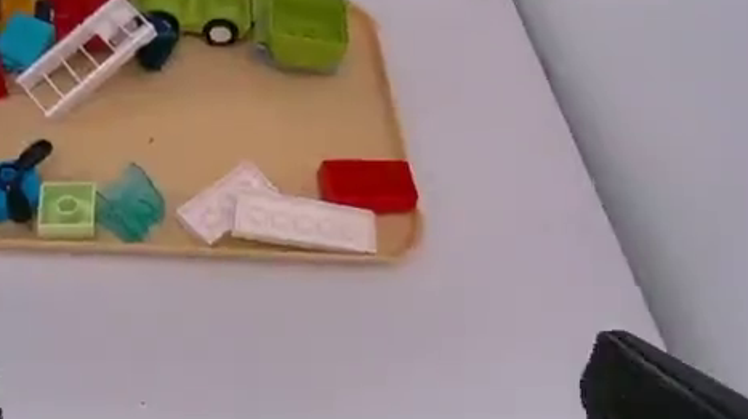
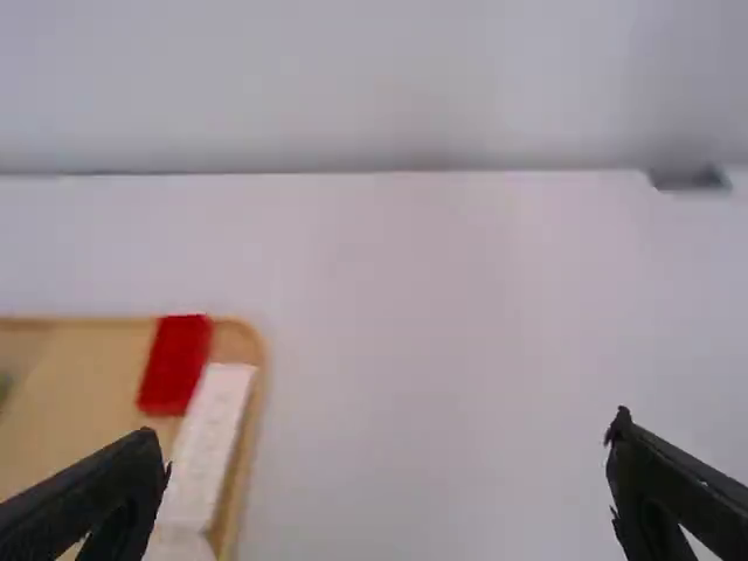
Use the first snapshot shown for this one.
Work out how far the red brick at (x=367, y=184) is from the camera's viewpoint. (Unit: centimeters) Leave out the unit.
43.6
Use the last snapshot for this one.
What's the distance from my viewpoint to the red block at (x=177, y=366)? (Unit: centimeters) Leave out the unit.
29.0
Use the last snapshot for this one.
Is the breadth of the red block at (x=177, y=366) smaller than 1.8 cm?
No
